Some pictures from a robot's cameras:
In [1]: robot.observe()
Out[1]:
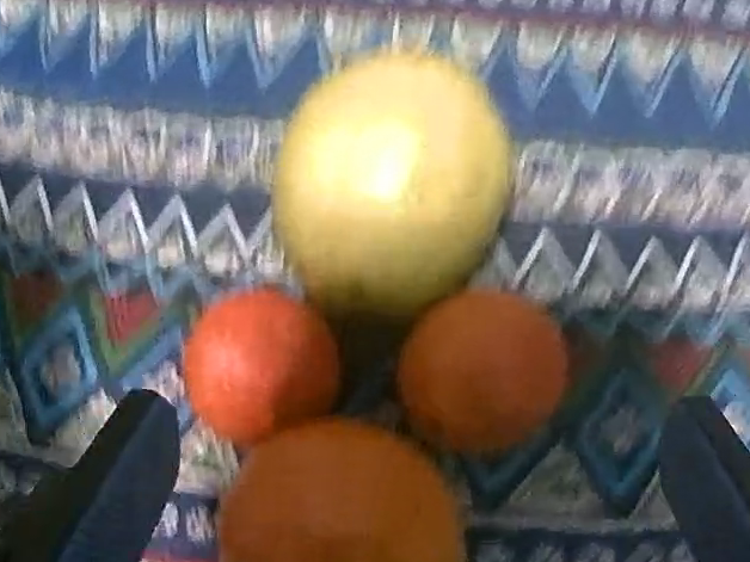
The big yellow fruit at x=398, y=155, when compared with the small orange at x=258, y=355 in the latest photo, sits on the right.
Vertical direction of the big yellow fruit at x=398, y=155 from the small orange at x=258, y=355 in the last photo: up
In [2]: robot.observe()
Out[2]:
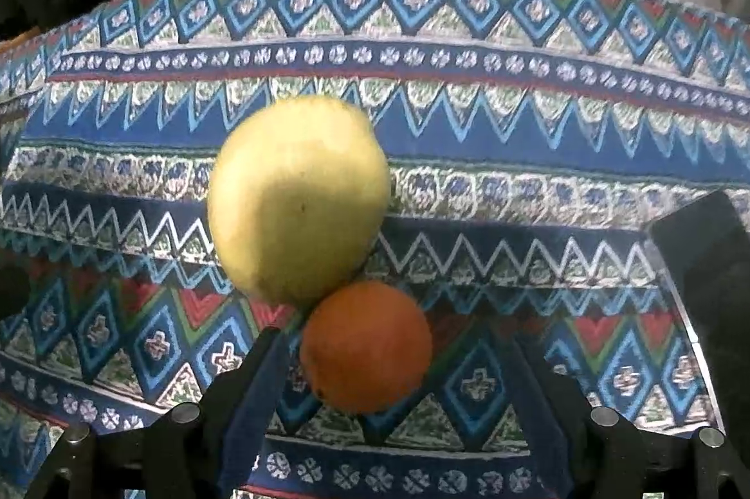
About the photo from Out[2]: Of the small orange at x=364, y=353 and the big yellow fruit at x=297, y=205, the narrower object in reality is the small orange.
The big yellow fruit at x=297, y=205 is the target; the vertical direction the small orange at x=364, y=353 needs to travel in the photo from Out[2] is up.
